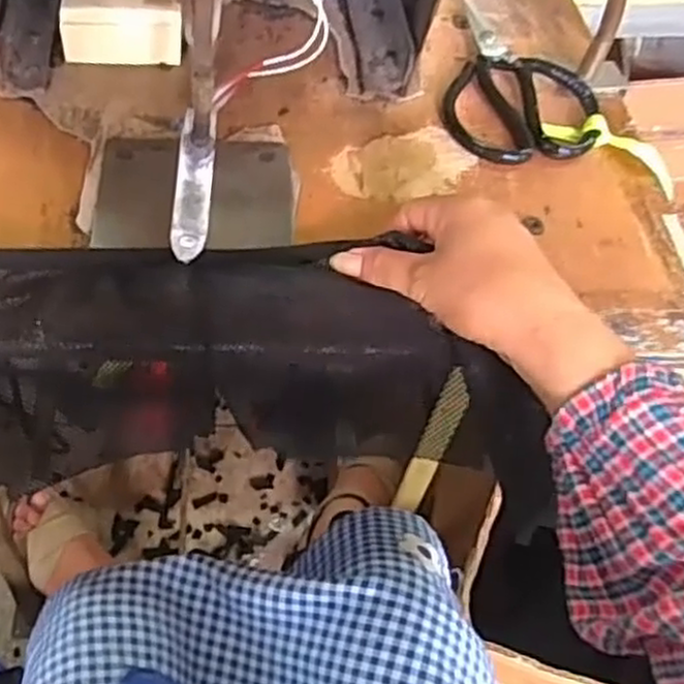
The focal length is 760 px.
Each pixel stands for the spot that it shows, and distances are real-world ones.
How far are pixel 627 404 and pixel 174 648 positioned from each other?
31.8 centimetres

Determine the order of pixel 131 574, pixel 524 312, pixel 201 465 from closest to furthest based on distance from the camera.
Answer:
pixel 524 312, pixel 131 574, pixel 201 465

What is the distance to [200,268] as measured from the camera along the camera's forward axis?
44.4 cm

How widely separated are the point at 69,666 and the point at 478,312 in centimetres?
32.1

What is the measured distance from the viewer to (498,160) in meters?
0.55

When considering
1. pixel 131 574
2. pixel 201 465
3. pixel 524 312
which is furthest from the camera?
pixel 201 465

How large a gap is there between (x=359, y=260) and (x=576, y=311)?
0.409 feet

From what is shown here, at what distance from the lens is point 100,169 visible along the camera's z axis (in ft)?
1.58

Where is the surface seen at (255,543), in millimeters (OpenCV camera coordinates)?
(-137, 303, 1128)

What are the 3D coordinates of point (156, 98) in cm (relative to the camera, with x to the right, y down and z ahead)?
(-13.5, -17.4, 52.7)

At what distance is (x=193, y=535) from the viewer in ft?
3.66

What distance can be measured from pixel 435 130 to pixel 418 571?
30.0cm

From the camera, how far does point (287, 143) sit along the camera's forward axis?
525 millimetres

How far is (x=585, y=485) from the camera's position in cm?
35.6

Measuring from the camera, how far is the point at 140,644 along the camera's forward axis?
0.46 metres

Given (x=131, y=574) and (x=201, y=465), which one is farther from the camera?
(x=201, y=465)

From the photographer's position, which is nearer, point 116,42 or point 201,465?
point 116,42

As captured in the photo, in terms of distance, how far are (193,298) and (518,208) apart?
22.4 cm

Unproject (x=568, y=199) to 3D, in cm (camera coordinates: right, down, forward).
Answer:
(14.0, -9.2, 53.4)

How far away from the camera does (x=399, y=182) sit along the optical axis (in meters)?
0.52

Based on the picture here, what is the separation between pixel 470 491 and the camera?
901mm

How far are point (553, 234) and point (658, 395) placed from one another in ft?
0.62

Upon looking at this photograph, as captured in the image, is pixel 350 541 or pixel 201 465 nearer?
pixel 350 541
